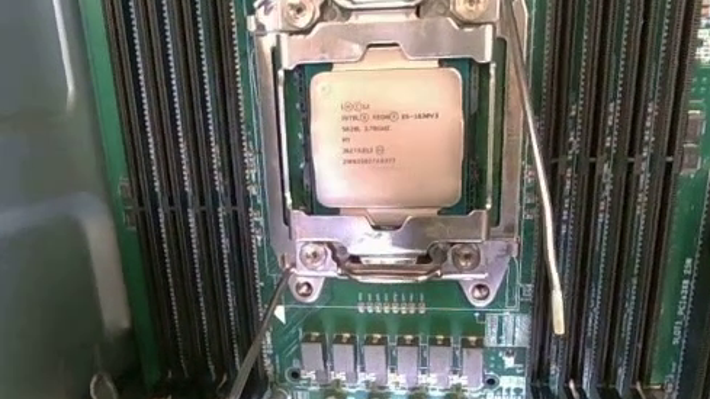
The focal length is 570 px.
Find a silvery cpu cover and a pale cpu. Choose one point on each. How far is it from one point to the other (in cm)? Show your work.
Silvery cpu cover: at (285, 113), depth ≈ 16.4 cm
Pale cpu: at (385, 137), depth ≈ 15.9 cm
Offset in the image plane ≈ 3.0 cm
Depth offset = 16.4 − 15.9 = 0.5 cm
Total distance = √(offset in the image plane² + depth offset²) = √(3.0² + 0.5²) = 3.0 cm
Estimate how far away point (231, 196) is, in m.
0.175
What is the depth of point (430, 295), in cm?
18.0
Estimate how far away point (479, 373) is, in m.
0.182
